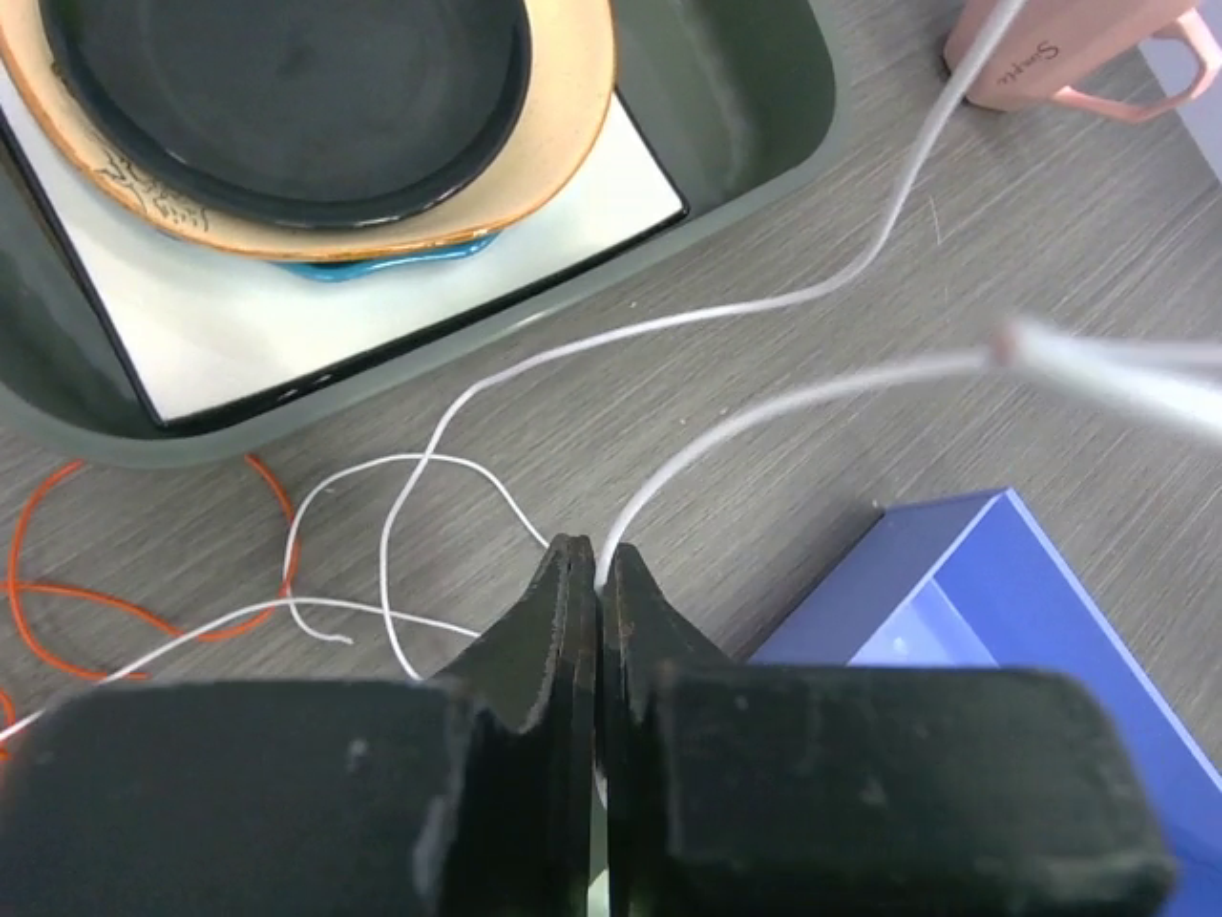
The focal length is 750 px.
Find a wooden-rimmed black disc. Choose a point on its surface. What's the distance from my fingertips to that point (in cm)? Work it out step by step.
Where the fingertips would meet: pixel (596, 554), depth ~ 14.9 cm
Wooden-rimmed black disc: pixel (294, 113), depth ~ 25.1 cm
Ahead = object depth - fingertip depth = 25.1 - 14.9 = 10.2 cm
Right of the fingertips ~ -10.4 cm
Down from the fingertips ~ -13.6 cm
Straight-line distance = sqrt(ahead**2 + right**2 + down**2) = sqrt(10.2**2 + (-10.4)**2 + (-13.6)**2) = 19.9 cm
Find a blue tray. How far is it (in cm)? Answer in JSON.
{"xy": [957, 581], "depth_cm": 35.4}
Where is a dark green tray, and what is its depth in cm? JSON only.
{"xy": [728, 81], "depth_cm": 36.4}
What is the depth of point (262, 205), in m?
0.235
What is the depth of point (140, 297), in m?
0.246
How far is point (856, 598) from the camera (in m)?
0.308
